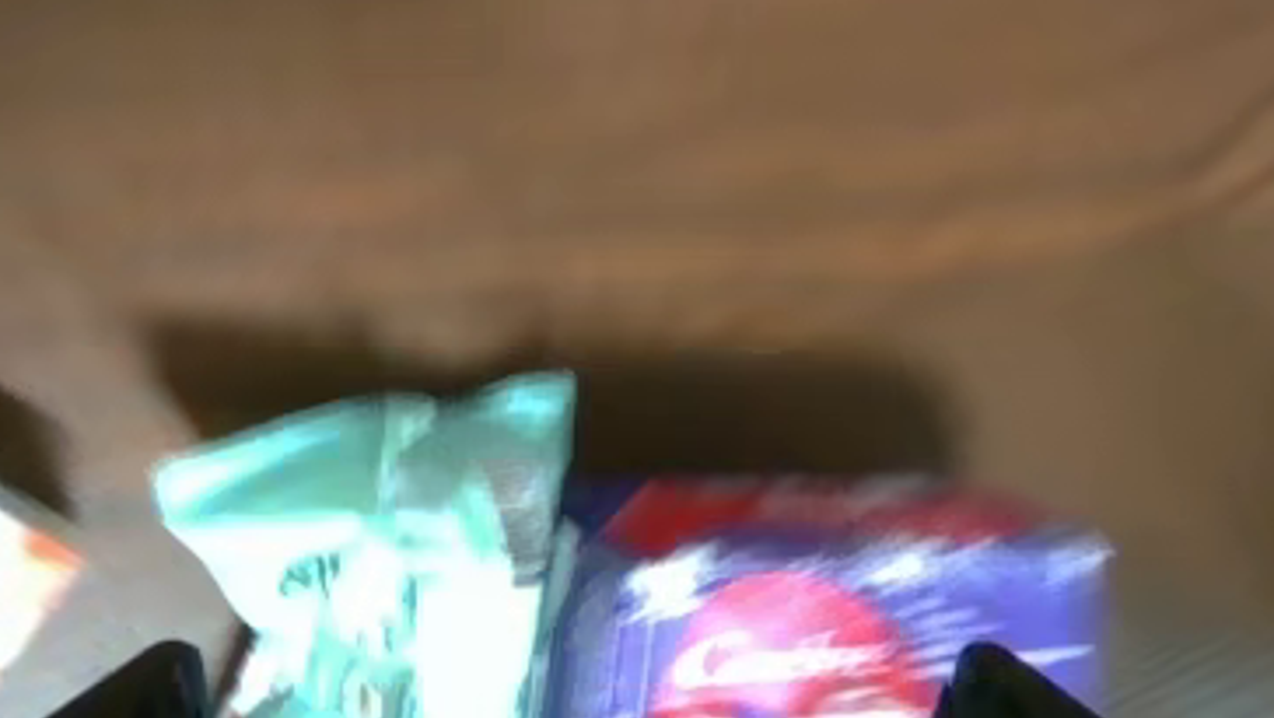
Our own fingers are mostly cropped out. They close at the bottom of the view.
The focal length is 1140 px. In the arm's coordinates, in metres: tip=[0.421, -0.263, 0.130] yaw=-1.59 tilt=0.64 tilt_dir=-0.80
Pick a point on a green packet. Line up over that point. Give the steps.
Green packet: pixel (365, 513)
Spot straight below the gripper: (286, 504)
Gap right in the picture ~ 0.013 m
Gap up in the picture ~ -0.002 m
Picture right, in the arm's axes = (cos(yaw), sin(yaw)) = (cos(-1.59), sin(-1.59)) = (-0.019, -1.000)
Picture up, in the arm's axes = (-sin(yaw), cos(yaw)) = (1.000, -0.019)
Move = gap right * picture right + gap up * picture up = 0.013 * (-0.019, -1.000) + (-0.002) * (1.000, -0.019) = (-0.002, -0.013) m
Goal = tip + move = (0.421, -0.263) + (-0.002, -0.013) = (0.419, -0.276) m
Distance to move = sqrt((-0.002)**2 + (-0.013)**2) = 0.013 m
Already lined up (within 0.02 m)? 0.013 < 0.02, so yes
